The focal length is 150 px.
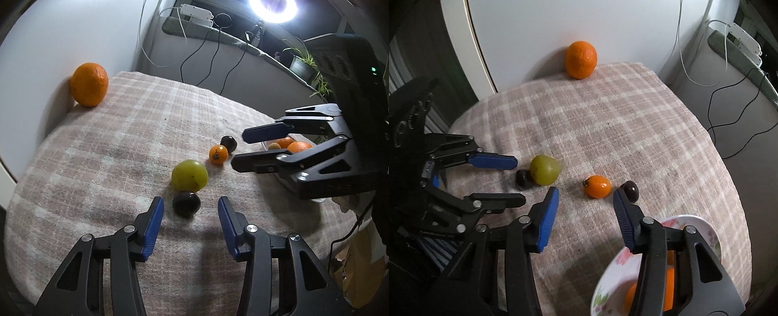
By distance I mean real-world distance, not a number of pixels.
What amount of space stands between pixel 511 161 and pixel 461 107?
0.720ft

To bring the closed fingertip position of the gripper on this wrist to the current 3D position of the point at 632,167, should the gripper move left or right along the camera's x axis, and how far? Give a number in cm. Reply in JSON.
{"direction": "right", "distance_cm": 6.0}

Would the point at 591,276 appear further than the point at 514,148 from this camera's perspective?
No

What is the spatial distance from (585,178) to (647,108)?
0.534 feet

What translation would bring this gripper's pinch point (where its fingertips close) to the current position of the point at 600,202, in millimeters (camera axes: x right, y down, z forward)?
(17, 19, 33)

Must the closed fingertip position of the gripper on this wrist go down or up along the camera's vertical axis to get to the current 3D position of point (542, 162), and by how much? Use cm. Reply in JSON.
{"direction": "up", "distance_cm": 2.8}

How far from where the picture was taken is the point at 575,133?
0.201m

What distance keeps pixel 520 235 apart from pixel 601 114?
0.636 feet

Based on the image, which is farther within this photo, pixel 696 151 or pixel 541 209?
pixel 696 151

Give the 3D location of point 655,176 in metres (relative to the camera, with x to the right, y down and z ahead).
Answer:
(0.093, 0.030, 0.179)

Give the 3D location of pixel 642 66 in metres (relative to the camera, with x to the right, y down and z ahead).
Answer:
(0.143, -0.215, 0.302)

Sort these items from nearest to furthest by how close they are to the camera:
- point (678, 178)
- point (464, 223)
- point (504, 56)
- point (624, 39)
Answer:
point (464, 223), point (678, 178), point (504, 56), point (624, 39)

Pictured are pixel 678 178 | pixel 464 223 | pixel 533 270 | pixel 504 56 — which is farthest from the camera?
pixel 504 56

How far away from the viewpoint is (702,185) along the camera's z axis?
0.573 ft

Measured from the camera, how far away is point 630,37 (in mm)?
261

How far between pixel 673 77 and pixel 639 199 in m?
0.550

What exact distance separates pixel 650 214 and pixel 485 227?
0.553 feet

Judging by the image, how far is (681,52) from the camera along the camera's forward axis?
34.6 centimetres

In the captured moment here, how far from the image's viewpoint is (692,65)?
372 mm

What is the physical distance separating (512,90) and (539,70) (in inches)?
2.73

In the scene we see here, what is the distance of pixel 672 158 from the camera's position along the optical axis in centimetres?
19.2

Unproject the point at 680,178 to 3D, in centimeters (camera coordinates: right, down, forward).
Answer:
(13.6, 3.5, 17.9)

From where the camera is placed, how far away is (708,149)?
0.205 m

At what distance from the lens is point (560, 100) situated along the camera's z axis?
22.8 centimetres

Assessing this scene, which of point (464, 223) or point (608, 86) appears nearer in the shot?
point (464, 223)

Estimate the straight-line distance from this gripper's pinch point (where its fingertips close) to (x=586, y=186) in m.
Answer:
0.027

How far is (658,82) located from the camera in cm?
27.5
